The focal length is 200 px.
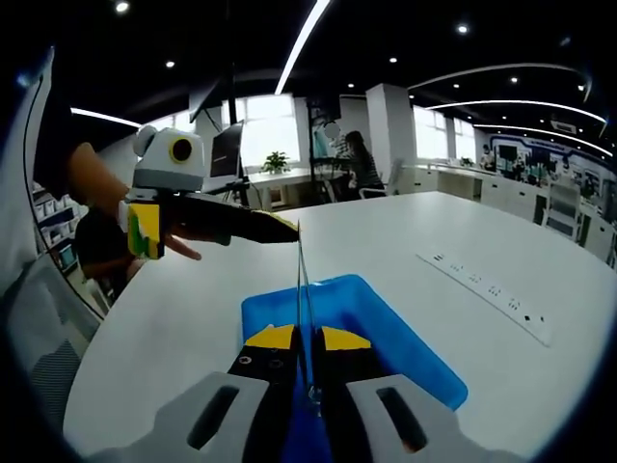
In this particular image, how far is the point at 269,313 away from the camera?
18.7cm

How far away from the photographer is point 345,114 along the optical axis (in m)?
3.978

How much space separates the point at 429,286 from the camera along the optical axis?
243mm

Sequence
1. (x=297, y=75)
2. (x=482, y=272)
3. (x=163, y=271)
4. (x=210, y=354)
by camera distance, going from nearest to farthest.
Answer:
(x=210, y=354) → (x=482, y=272) → (x=163, y=271) → (x=297, y=75)

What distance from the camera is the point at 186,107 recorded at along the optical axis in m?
3.164

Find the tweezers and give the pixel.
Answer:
(300, 278)

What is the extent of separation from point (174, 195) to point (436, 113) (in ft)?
19.941

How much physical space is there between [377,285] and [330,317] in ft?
0.311

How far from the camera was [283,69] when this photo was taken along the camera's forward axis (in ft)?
8.512

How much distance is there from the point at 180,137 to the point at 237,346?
0.223m

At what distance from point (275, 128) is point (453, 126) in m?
4.929

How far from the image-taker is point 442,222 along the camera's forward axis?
46.5 centimetres

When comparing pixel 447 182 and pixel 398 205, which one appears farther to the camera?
pixel 447 182

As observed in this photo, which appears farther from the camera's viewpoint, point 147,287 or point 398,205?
point 398,205

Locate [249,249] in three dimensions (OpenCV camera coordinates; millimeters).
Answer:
(-129, 30, 421)

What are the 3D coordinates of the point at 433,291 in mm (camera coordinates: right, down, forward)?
(167, 76, 232)

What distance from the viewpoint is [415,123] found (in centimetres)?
389.7

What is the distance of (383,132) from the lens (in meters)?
3.586
